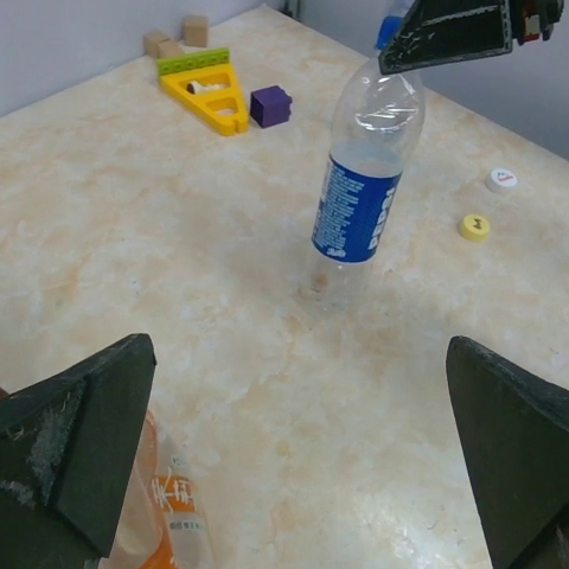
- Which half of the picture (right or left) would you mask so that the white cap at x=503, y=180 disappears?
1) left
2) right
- 2
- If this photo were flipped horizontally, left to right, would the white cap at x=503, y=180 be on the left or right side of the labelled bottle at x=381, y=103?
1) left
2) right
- 1
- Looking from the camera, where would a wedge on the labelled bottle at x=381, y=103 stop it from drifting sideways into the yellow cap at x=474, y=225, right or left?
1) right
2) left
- 1
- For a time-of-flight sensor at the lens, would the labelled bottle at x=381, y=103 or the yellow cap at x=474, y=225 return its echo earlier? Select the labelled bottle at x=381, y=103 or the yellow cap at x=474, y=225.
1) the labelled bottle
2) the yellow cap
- 1
